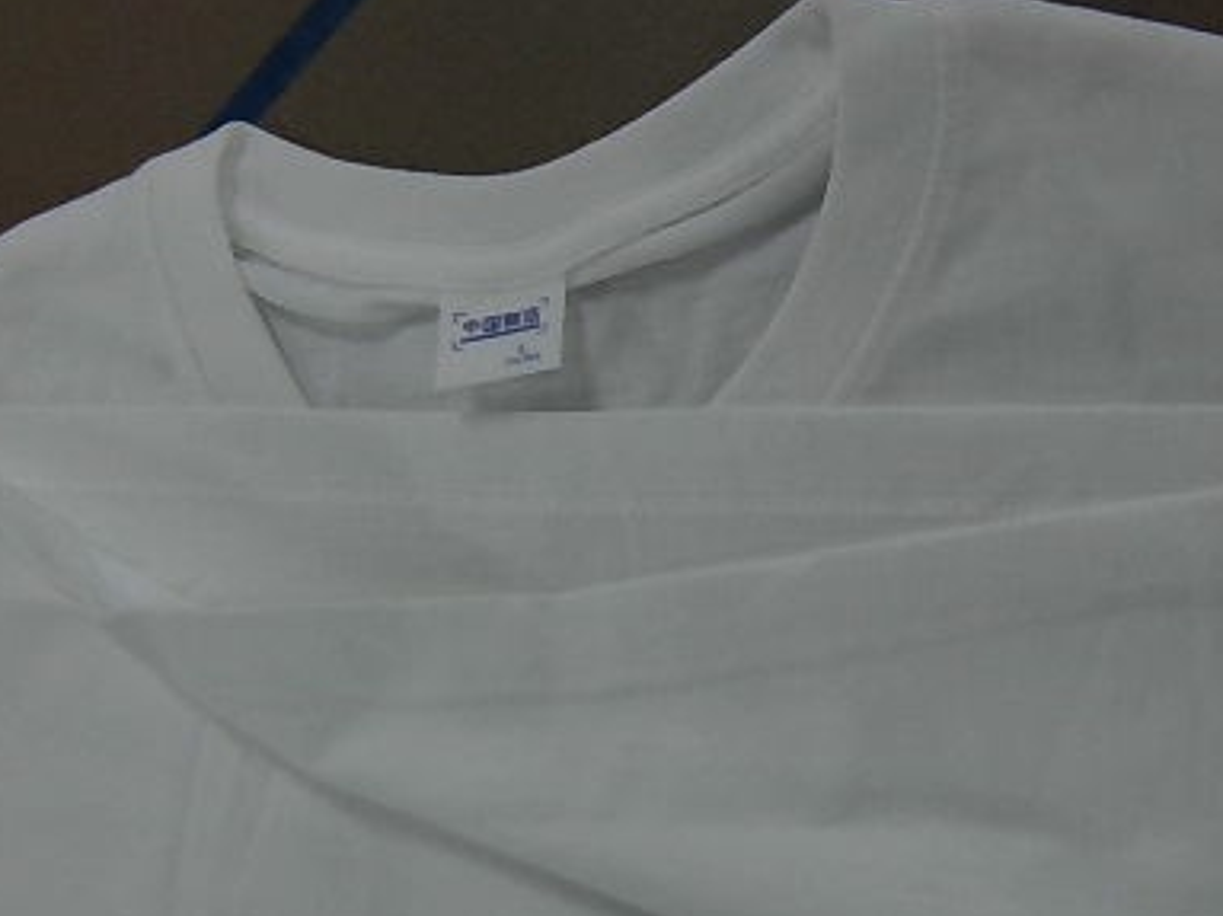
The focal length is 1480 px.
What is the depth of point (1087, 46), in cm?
29.4
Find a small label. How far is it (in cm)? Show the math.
Position in the image: (499, 336)
Opposite edges: (439, 344), (560, 328)
Size in the image = sqrt((560 - 439)**2 + (344 - 328)**2) = 122 px
Real size ~ 2.8 cm
Distance from the camera = focal length * real size / size in the image = 1480 * 2.8 / 122 = 34.0 cm
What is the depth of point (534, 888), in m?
0.31
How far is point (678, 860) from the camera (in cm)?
29.9
